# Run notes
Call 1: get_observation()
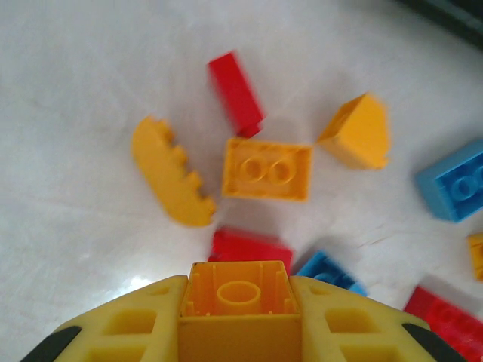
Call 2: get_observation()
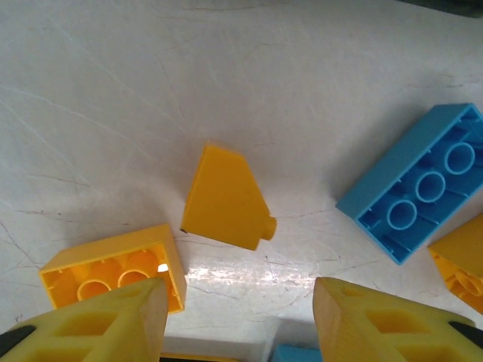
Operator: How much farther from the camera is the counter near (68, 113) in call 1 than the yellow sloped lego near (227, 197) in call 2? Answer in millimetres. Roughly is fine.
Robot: 73 millimetres
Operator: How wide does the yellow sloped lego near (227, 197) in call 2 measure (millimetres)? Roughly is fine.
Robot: 28 millimetres
